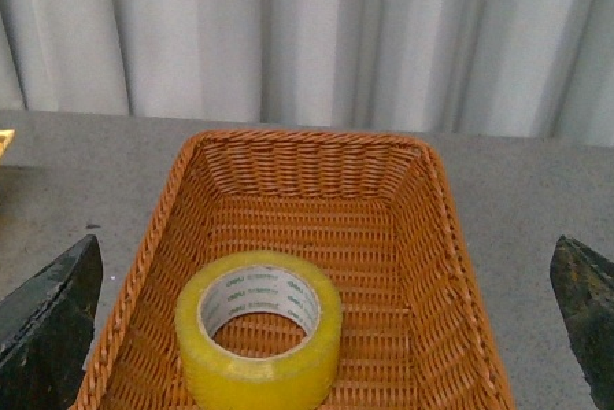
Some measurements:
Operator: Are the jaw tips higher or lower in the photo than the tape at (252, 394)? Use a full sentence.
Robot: In the photo, the jaw tips appear higher than the tape at (252, 394).
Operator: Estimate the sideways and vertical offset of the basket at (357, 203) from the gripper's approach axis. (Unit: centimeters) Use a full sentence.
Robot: To line the gripper up with the basket at (357, 203) in its own frame, it should move 7.5 centimeters right and 26.4 centimeters down.
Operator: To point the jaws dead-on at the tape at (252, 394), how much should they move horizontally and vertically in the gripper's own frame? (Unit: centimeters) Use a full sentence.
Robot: Aligning the claw with the tape at (252, 394) in the gripper's own frame takes 1.9 centimeters left and 23.1 centimeters down.
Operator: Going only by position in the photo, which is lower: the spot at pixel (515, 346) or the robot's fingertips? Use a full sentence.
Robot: The spot at pixel (515, 346) is lower in the photo.
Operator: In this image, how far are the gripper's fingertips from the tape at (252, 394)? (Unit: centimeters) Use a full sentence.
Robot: The gap from the gripper tips to the tape at (252, 394) is around 26.3 centimeters.
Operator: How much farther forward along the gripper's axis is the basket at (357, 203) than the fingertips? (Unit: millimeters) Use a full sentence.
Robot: Depth-wise, along the approach, the basket at (357, 203) lies in front of the fingers by 351 millimeters.
